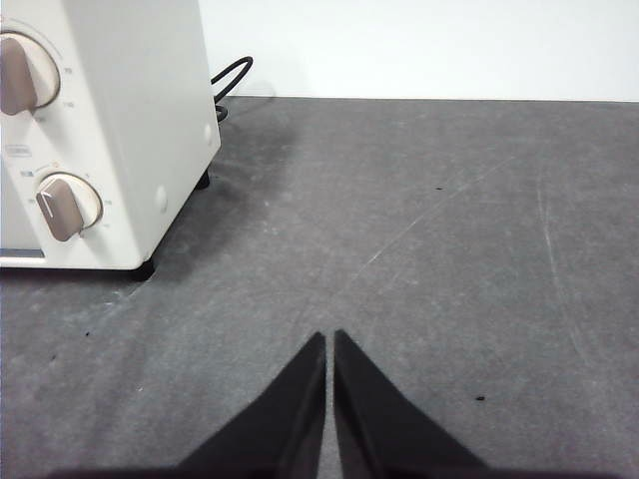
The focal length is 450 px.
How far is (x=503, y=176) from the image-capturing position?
47.0 centimetres

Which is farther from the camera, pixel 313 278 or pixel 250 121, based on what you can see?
pixel 250 121

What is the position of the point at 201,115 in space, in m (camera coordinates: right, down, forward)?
(-0.110, -0.107, 0.394)

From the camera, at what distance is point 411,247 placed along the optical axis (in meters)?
0.364

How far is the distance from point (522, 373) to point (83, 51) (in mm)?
290

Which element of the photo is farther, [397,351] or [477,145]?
[477,145]

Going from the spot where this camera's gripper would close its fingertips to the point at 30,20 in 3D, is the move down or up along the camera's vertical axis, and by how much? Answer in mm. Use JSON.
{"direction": "up", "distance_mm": 133}

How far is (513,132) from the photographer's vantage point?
1.871ft

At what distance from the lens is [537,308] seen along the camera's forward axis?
0.999ft

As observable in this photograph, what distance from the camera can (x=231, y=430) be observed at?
0.076m

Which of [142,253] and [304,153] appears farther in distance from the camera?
[304,153]

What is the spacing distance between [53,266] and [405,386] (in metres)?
0.238

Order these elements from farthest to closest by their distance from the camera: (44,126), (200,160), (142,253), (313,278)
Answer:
(200,160)
(313,278)
(142,253)
(44,126)

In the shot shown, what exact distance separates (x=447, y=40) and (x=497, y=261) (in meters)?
0.406

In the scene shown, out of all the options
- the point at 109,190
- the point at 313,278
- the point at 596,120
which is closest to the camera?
the point at 109,190

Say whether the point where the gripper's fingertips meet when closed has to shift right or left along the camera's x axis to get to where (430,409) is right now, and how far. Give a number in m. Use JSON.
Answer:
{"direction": "right", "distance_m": 0.054}

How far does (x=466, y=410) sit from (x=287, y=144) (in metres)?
0.386

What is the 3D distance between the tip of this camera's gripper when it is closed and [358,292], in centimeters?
19.7

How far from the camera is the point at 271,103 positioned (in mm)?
673

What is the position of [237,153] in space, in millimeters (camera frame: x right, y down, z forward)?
(-105, -99, 523)

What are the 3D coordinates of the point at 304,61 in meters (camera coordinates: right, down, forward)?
(-0.034, -0.257, 0.656)

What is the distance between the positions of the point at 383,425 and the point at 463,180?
0.417 meters

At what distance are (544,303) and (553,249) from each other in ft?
0.231

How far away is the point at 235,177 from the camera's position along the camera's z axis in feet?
1.546

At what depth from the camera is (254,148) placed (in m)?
0.535

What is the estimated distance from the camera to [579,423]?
233 millimetres

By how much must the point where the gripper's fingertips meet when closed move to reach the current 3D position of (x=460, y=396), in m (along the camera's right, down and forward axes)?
(0.072, 0.057, 0.124)
